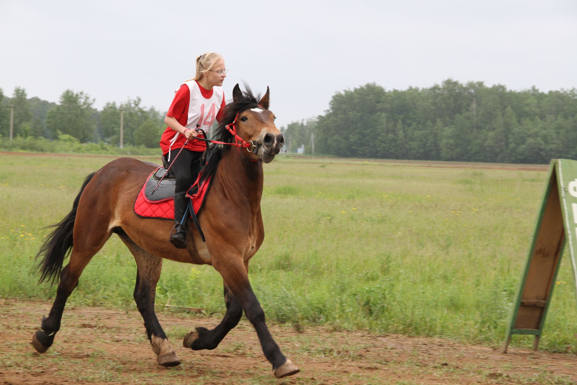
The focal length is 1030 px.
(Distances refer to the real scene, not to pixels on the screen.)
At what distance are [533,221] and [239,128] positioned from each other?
20.1 meters

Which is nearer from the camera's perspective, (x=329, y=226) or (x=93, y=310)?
(x=93, y=310)

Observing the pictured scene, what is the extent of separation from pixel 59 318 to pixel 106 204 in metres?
1.30

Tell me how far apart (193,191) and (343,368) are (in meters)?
2.17

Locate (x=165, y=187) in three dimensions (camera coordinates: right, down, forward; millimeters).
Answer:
(-1223, -52, 10187)

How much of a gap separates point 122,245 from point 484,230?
9553 mm

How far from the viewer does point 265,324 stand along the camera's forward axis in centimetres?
854

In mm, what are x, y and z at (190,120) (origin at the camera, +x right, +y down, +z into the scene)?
(-960, -707, 10055)

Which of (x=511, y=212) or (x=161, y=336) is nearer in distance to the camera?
(x=161, y=336)

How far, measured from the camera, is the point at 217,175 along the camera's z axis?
9633 mm

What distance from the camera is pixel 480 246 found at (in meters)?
21.5

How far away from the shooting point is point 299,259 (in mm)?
18219

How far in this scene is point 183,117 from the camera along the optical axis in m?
10.0

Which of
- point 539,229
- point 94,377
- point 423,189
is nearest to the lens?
point 94,377

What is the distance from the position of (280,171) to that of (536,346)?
62131mm

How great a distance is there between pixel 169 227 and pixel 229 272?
124cm

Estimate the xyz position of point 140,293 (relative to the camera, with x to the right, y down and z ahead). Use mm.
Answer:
(-1566, 1066, 10891)

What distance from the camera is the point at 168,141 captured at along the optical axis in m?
10.4

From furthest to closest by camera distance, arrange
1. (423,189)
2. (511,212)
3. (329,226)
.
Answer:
(423,189) → (511,212) → (329,226)

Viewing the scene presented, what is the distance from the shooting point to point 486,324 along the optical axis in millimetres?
12250

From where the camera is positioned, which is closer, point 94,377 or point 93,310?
point 94,377

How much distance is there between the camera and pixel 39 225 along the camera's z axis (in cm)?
2297

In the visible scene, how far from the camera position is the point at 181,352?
35.7 feet
